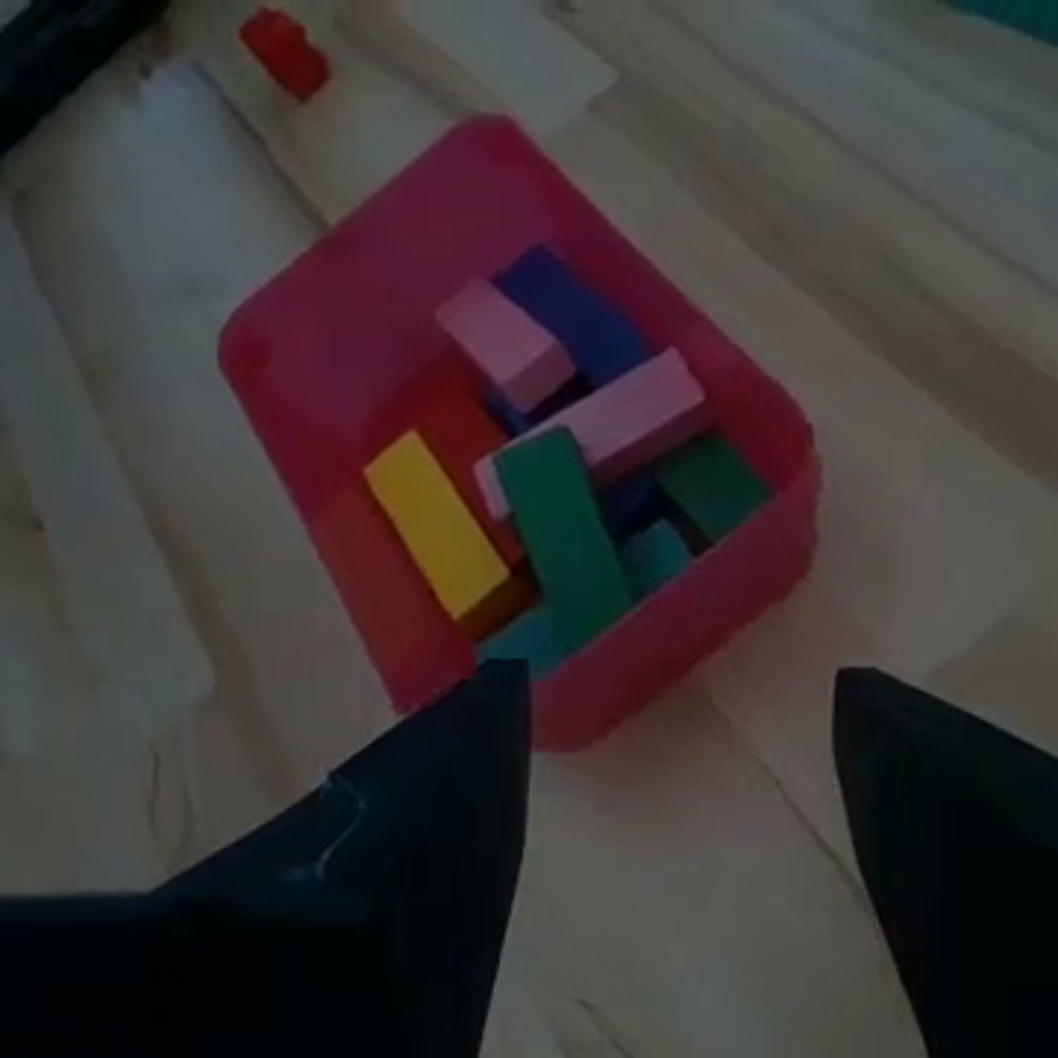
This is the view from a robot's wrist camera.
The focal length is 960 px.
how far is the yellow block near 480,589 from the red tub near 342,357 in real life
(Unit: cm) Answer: 11.1 cm
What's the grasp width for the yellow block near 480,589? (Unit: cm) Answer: 2.5 cm
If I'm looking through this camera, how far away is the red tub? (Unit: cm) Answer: 35.3 cm
